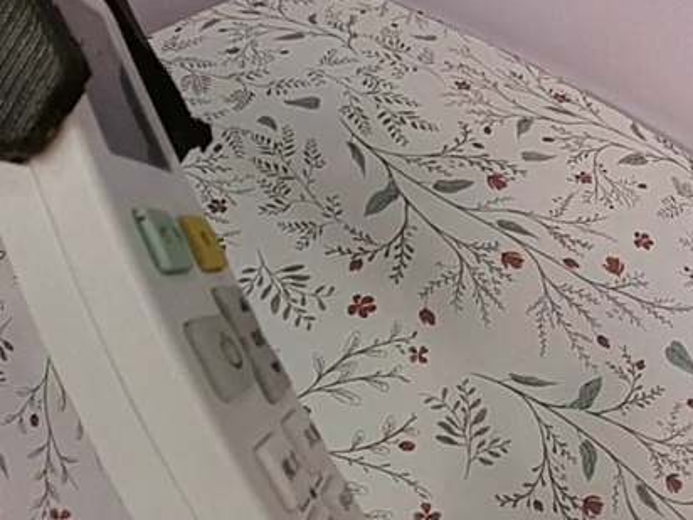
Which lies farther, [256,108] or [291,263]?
[256,108]

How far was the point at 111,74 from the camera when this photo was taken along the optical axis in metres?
0.086

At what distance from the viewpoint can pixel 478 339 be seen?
0.326 meters

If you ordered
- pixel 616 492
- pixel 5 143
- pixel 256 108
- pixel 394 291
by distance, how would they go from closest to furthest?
pixel 5 143, pixel 616 492, pixel 394 291, pixel 256 108

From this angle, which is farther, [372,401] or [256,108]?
[256,108]

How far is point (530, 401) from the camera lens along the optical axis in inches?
11.80

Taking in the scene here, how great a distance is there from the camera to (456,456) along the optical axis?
0.280 m

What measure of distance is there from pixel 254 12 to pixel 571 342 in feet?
1.544

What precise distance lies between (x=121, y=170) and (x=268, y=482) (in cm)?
4.6

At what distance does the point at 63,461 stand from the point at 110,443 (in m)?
0.249

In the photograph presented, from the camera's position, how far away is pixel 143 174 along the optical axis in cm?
8.2

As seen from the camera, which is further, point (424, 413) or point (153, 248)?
point (424, 413)

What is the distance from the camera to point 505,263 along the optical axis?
363 mm

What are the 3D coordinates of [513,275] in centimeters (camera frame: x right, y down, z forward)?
(10.7, 1.0, 35.6)

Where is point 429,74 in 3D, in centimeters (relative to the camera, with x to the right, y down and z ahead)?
(7.6, -16.9, 50.2)

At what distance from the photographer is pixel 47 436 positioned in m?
0.278

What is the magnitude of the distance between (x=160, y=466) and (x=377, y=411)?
0.240 meters

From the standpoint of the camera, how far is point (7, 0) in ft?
0.204

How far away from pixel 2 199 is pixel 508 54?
0.545 metres

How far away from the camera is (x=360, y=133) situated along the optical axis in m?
0.442

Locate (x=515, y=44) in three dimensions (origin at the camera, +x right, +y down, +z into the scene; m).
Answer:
(0.176, -0.224, 0.553)

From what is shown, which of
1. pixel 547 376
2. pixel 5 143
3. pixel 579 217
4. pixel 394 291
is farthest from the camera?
pixel 579 217
